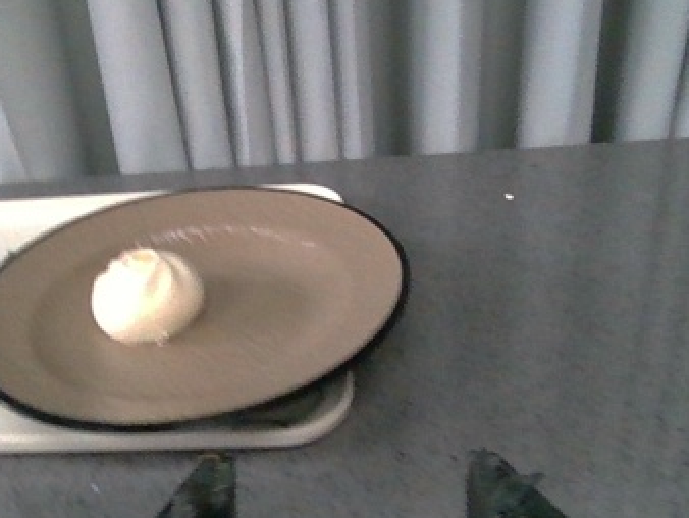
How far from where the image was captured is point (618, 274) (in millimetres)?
504

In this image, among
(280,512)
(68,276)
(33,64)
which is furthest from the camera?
(33,64)

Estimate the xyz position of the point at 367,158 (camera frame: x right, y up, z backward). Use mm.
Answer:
(18, 83, -685)

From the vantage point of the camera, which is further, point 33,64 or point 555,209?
point 33,64

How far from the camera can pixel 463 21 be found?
0.626m

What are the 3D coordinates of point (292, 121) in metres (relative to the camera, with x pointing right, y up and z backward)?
(-0.043, 0.111, -0.661)

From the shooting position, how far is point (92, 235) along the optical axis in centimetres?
47.7

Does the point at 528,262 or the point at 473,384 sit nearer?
the point at 473,384

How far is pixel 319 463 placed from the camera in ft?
1.204

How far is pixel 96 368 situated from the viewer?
381 millimetres

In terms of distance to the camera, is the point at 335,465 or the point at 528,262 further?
the point at 528,262

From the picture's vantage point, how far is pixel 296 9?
0.609 meters

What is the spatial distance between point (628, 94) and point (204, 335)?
0.429m

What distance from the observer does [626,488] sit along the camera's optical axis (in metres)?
0.349

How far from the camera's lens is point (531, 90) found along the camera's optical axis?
669mm

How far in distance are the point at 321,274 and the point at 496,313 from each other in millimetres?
105

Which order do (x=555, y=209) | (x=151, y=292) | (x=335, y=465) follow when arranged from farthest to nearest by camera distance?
1. (x=555, y=209)
2. (x=151, y=292)
3. (x=335, y=465)

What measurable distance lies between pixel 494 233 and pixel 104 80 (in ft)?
1.093

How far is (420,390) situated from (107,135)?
402 millimetres

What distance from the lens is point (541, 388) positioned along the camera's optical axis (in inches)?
16.17

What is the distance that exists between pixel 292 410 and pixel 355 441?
3.4 cm

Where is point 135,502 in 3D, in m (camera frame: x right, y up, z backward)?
(-0.092, -0.108, -0.347)

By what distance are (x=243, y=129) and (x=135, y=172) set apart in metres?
0.102
